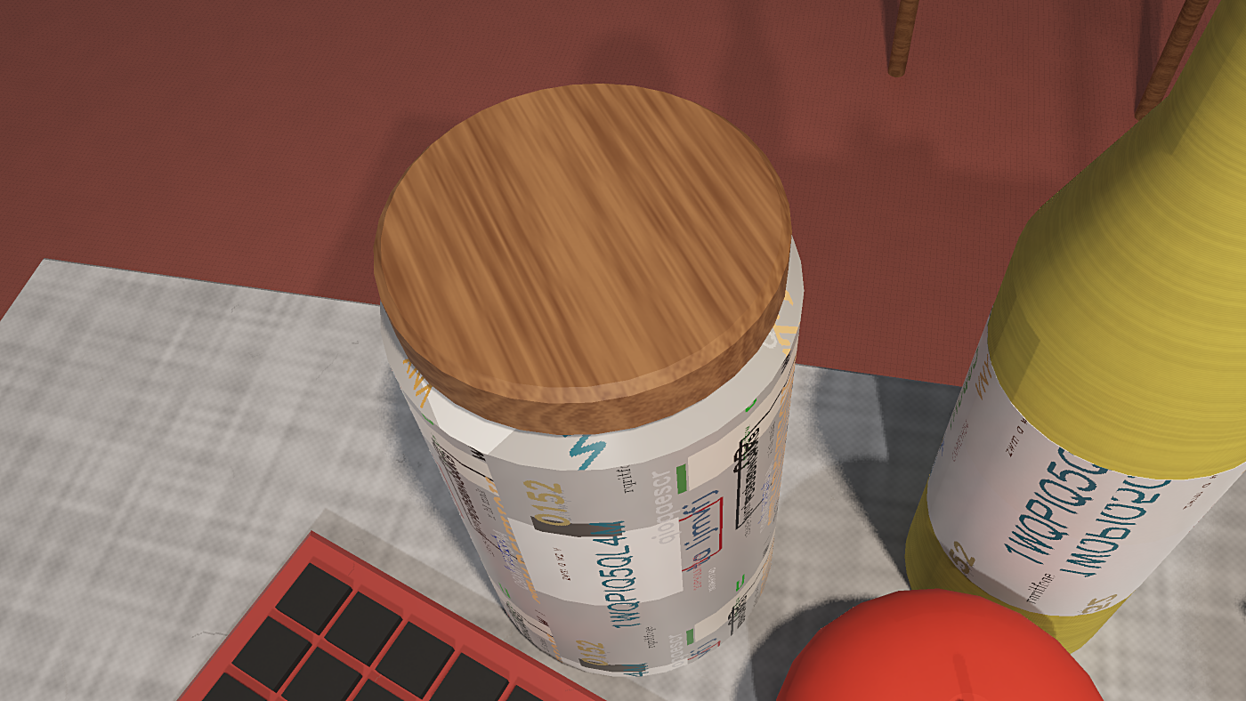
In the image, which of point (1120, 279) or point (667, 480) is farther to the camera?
point (667, 480)

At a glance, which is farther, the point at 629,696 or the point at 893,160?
the point at 893,160

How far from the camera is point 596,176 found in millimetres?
204

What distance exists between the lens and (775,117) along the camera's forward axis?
1621 millimetres

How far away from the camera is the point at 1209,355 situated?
0.565ft

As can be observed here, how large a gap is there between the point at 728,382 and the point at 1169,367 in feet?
0.251

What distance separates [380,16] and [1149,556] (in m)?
1.827

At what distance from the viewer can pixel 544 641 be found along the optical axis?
0.947 feet

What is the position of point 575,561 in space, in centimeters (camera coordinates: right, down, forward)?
(-1.1, 4.7, 22.6)

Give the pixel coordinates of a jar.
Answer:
[601,362]

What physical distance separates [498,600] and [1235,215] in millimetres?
229

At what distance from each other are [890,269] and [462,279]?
1.309m

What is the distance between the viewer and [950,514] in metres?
0.260

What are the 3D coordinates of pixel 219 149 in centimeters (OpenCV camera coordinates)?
(-66.4, -33.0, 167.2)

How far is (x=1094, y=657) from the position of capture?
0.959 feet

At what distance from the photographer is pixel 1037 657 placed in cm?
22.6

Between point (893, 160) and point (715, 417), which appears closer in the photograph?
point (715, 417)

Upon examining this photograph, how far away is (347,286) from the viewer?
4.876 feet
